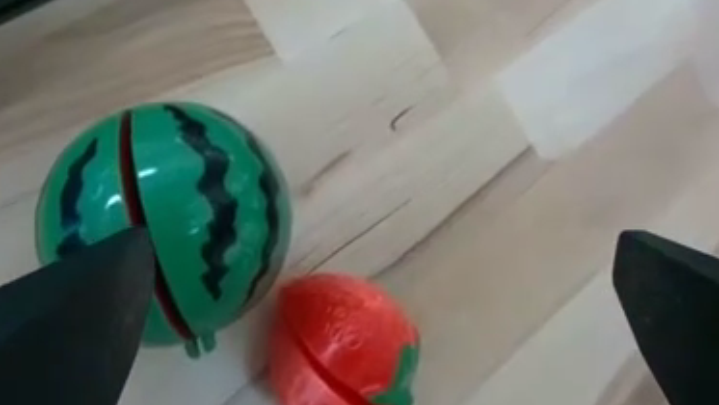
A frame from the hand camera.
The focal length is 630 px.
How far should the hand move laterally to line up with the red strawberry at (342, 359)? Answer in millimetres. left 7 millimeters
From the wrist camera's point of view, how high or low is the red strawberry at (342, 359) relative to the gripper's aim? Answer in millimetres. down 55 millimeters
Does the TCP fall short of the red strawberry at (342, 359) after 87 millimeters along its heading? Yes or no? no
